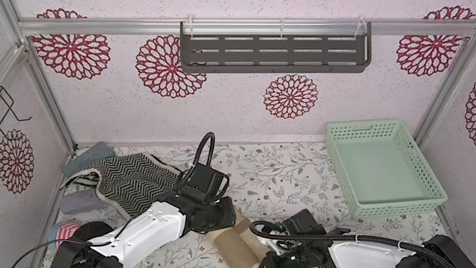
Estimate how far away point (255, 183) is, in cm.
113.6
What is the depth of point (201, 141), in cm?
75.2
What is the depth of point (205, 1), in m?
0.92
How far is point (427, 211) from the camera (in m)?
1.05
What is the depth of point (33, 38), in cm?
98.4
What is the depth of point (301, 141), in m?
1.26
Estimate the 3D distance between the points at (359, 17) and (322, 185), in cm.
47.5
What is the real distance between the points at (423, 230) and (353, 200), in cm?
22.2
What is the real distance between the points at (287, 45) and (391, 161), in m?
0.55
